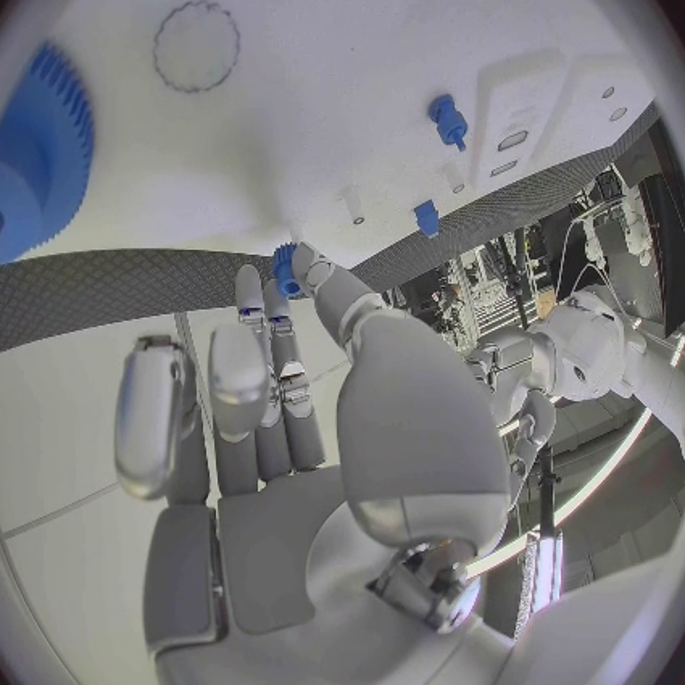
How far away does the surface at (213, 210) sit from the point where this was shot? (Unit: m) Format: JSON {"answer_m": 0.090}
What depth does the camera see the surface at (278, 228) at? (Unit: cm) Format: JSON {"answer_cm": 13.4}
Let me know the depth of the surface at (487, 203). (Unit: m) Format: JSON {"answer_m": 0.234}
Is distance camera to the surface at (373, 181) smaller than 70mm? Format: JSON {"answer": false}
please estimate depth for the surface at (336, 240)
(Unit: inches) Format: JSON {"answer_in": 7.6}
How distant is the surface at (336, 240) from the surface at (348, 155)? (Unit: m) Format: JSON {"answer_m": 0.096}
